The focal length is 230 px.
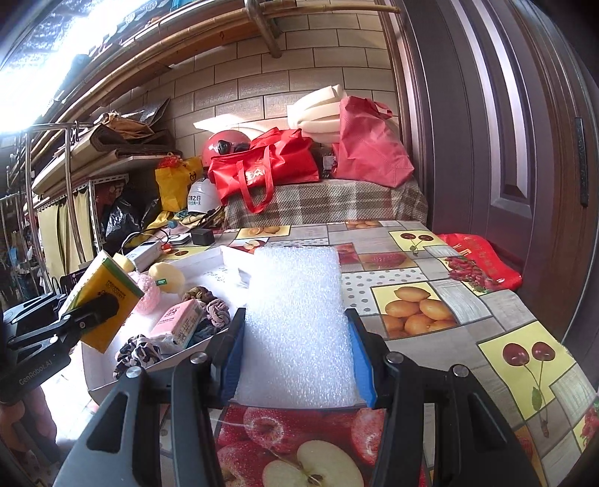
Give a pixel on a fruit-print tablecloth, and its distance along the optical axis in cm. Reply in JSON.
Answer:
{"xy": [468, 318], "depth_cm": 22.9}

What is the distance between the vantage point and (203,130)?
3.485 feet

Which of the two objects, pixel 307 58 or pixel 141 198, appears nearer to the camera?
pixel 307 58

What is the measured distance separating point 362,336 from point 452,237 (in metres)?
0.796

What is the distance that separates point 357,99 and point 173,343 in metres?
0.879

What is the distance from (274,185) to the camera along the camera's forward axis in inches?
31.39

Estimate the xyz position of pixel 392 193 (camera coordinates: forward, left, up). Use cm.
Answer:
(69.5, -31.3, 19.9)

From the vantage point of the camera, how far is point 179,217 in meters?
0.993

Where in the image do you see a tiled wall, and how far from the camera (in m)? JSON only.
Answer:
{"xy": [262, 85], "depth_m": 0.949}

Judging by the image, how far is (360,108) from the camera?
689 millimetres

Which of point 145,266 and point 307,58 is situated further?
point 307,58

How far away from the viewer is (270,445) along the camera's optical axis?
13.0 cm

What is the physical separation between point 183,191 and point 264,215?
0.455 m

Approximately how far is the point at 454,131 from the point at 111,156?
131.2 centimetres

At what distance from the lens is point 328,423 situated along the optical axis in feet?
0.481

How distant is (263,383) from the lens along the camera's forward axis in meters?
0.090

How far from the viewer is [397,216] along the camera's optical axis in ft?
2.342

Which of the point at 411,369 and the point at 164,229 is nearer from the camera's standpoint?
the point at 411,369

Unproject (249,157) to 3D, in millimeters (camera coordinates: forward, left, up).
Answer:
(791, 174, 359)

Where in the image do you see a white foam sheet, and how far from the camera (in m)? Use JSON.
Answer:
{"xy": [296, 311], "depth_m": 0.109}
